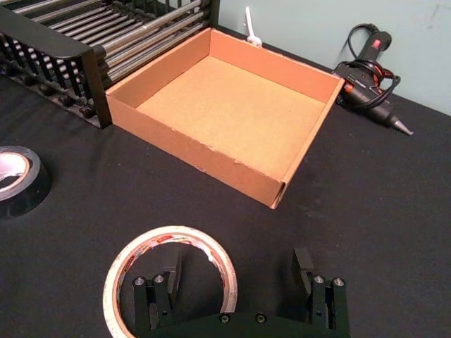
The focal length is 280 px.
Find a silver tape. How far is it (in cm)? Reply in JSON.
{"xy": [32, 196], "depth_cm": 22.2}
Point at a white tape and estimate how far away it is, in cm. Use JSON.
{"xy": [172, 234], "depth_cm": 22.2}
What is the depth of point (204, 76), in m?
0.375
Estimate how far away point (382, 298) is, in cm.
21.1
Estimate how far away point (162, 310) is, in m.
0.141
